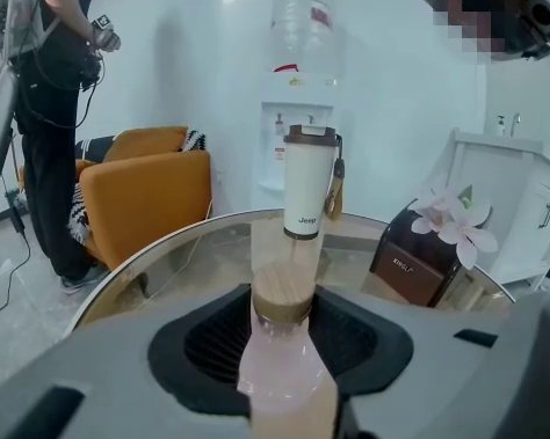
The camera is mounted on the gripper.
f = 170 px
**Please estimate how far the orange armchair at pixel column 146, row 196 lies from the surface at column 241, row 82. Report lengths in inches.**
28.5 inches.

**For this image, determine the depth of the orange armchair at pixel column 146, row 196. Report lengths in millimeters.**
574 millimeters.

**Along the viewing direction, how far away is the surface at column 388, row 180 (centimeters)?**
82.2 centimeters.

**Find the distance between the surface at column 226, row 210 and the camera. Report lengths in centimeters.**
109.4 centimeters.

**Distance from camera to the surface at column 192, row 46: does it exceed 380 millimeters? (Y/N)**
Y.

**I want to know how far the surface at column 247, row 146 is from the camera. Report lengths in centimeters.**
89.3 centimeters.

